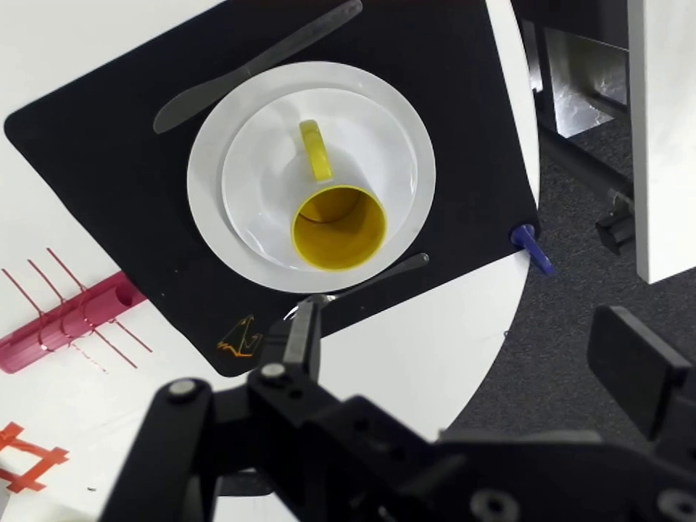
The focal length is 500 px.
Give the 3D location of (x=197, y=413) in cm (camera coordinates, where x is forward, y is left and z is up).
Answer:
(10.1, 3.0, -3.1)

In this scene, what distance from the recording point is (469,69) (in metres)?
0.470

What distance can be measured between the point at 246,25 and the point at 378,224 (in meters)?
0.203

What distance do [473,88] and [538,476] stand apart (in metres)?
0.459

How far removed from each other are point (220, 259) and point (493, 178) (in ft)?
1.011

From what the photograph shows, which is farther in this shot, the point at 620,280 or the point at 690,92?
the point at 620,280

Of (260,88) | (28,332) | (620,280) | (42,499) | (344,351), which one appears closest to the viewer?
(260,88)

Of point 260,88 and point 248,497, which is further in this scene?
point 248,497

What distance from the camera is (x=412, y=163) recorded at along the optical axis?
1.601ft

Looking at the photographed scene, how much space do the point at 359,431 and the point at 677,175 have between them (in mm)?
602

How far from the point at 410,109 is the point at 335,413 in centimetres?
40.7

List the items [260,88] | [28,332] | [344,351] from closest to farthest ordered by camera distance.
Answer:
1. [260,88]
2. [28,332]
3. [344,351]

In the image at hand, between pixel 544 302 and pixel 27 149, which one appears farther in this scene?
pixel 544 302

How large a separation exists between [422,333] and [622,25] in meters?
0.421

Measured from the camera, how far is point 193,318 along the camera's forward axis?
57.4cm

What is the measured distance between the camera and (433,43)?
1.486ft

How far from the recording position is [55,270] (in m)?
0.520

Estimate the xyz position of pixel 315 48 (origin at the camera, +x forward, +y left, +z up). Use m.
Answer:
(0.440, 0.028, 0.188)

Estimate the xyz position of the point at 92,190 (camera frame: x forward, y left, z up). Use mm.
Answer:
(479, 244, 68)

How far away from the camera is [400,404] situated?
28.27 inches

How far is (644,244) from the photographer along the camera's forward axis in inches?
23.89

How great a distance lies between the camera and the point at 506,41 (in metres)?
0.462

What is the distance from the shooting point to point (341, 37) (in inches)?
17.27
